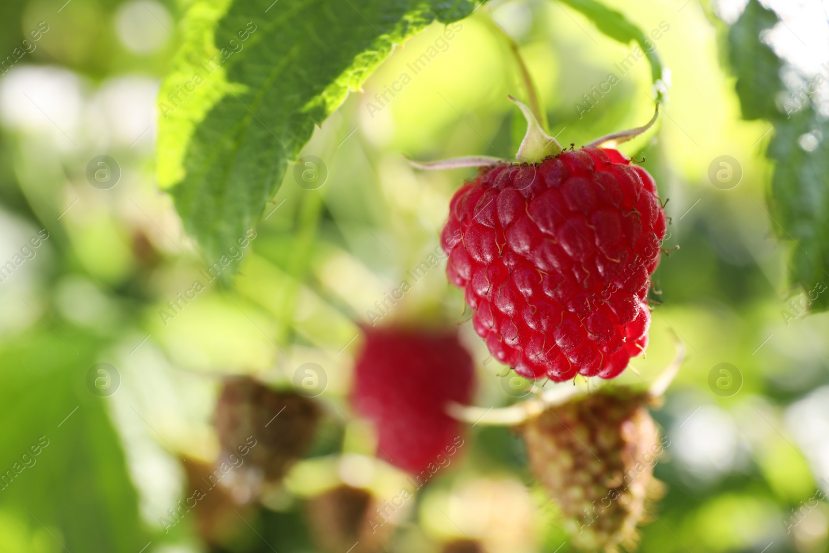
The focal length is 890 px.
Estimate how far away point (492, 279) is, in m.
0.082
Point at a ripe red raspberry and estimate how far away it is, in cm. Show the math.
Pixel: (559, 260)
Edges: (554, 157), (562, 380)
Size in the image = √((562 - 554)² + (380 - 157)²) = 223 px
Physical size ≈ 2.0 cm
Distance = focal length · physical size / size in the image = 890 · 2.0 / 223 = 8.0 cm
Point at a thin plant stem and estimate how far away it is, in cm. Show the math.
Pixel: (523, 74)
Edges: (487, 12), (548, 129)
Size in the image = √((548 - 487)² + (129 - 12)²) = 132 px
Physical size ≈ 1.3 cm
Distance = focal length · physical size / size in the image = 890 · 1.3 / 132 = 8.8 cm
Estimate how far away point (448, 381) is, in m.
0.126
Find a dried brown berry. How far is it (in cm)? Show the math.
Pixel: (265, 425)
Edges: (217, 403), (309, 446)
Size in the image = √((309 - 217)² + (446 - 403)²) = 102 px
Physical size ≈ 1.4 cm
Distance = focal length · physical size / size in the image = 890 · 1.4 / 102 = 12.2 cm
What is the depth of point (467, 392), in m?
0.126
